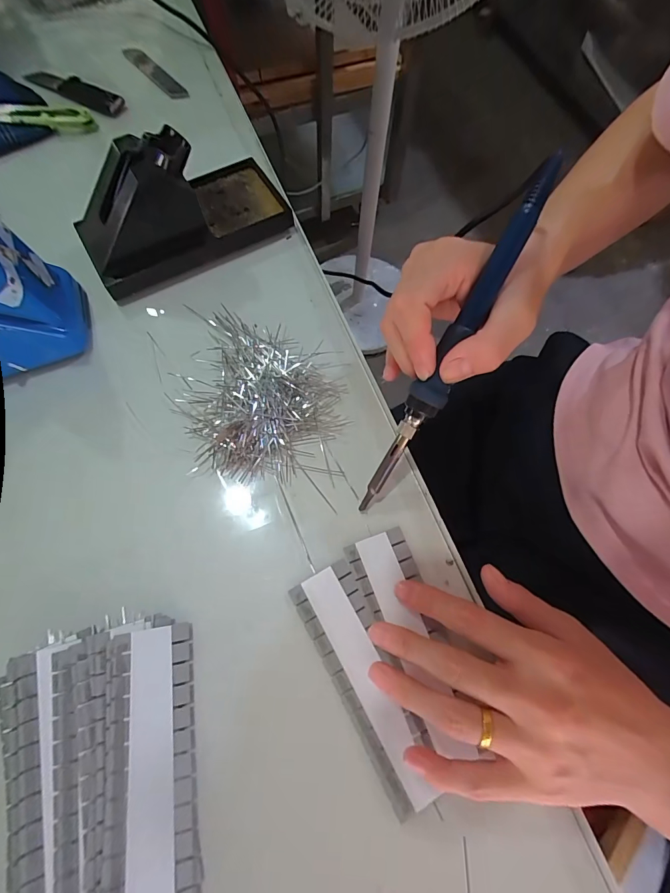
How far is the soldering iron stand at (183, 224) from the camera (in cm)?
30.0
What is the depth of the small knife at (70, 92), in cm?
38.6
